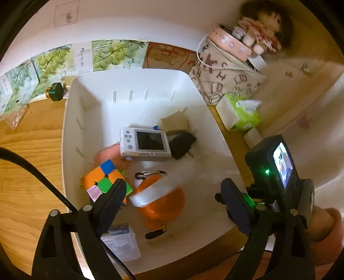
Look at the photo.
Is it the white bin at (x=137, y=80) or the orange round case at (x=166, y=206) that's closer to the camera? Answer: The orange round case
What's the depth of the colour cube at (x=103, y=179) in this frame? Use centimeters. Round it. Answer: Approx. 15 centimeters
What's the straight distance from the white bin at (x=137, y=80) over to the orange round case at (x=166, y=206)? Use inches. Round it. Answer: Approx. 9 inches
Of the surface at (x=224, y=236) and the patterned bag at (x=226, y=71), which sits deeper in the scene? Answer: The patterned bag at (x=226, y=71)
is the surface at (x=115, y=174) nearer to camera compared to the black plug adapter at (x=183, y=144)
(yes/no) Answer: Yes
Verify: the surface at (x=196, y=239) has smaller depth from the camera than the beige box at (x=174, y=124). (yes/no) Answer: Yes
